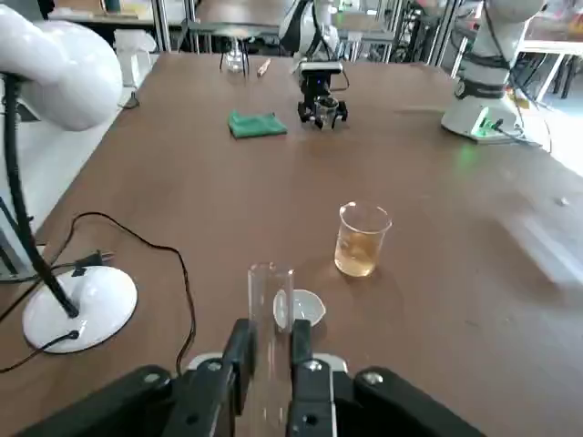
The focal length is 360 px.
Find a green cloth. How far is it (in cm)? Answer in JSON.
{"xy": [246, 127], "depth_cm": 93.4}
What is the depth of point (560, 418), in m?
0.414
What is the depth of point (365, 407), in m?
0.098
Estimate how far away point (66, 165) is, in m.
0.765
